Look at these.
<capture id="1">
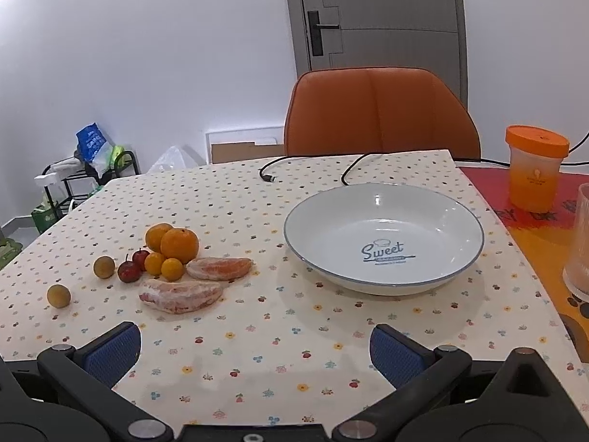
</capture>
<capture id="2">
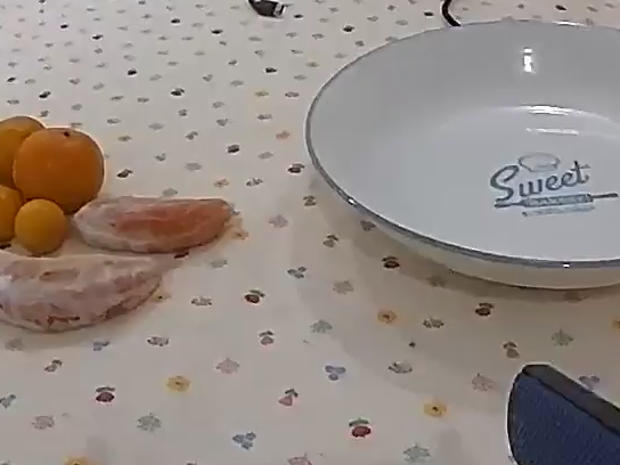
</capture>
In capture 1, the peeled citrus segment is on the left.
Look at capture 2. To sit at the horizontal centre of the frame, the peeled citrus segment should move right.
